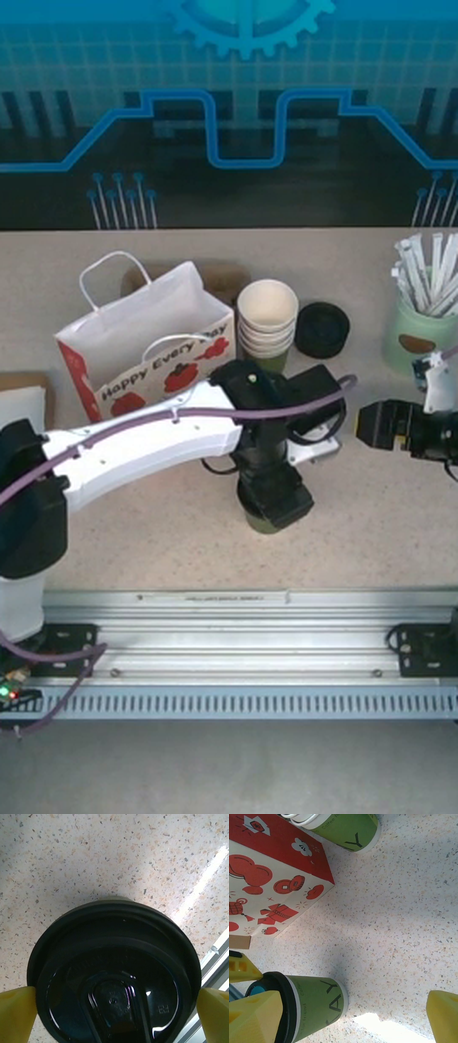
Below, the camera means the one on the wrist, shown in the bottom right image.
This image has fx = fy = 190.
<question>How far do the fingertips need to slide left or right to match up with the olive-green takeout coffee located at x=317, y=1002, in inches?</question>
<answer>1.6in to the left</answer>
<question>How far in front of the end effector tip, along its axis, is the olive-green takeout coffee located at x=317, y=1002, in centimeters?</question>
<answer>approximately 9.0cm</answer>
